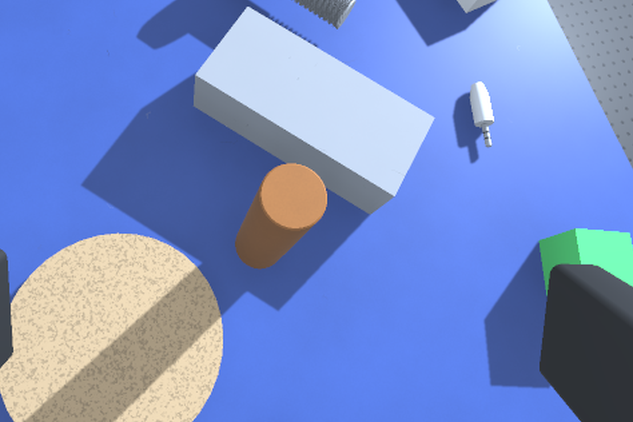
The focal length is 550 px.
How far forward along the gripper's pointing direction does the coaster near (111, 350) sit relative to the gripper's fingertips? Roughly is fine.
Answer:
13cm
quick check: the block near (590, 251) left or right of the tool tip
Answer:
right
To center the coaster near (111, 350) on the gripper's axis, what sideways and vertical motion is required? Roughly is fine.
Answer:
left: 7cm, down: 8cm
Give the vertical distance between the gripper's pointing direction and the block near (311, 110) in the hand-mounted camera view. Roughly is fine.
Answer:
up: 2cm
